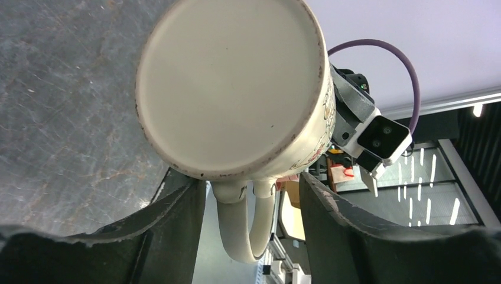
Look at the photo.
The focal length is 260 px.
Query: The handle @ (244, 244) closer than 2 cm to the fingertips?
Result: No
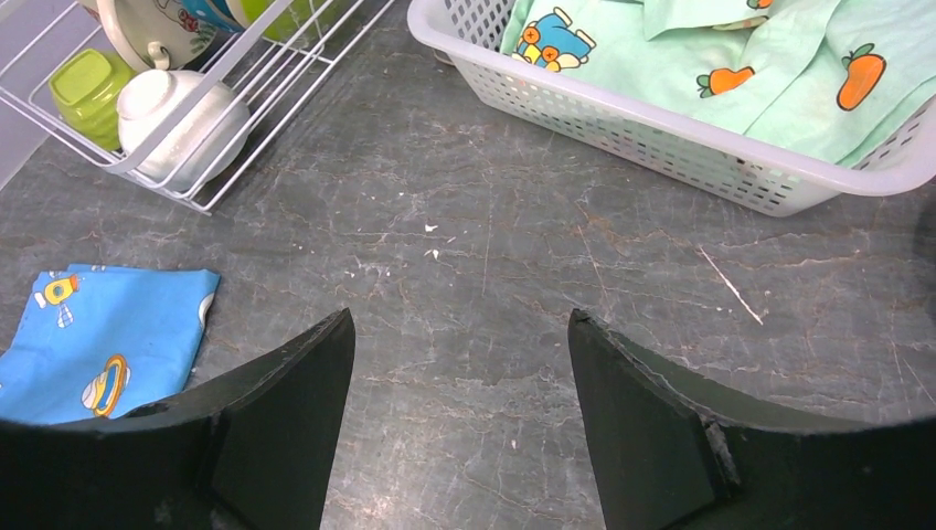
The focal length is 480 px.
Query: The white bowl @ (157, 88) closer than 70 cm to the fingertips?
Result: Yes
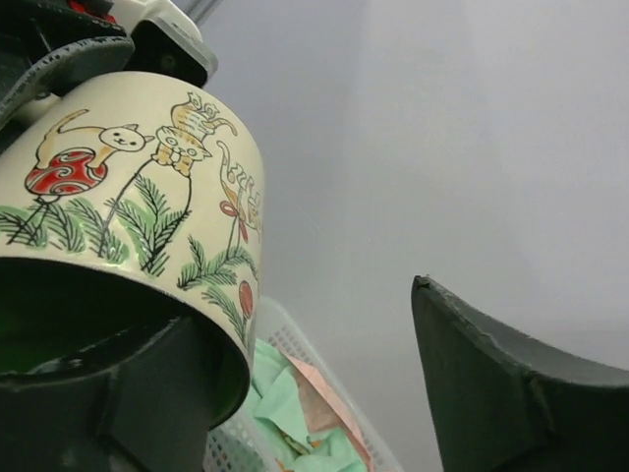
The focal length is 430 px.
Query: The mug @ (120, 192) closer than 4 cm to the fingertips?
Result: No
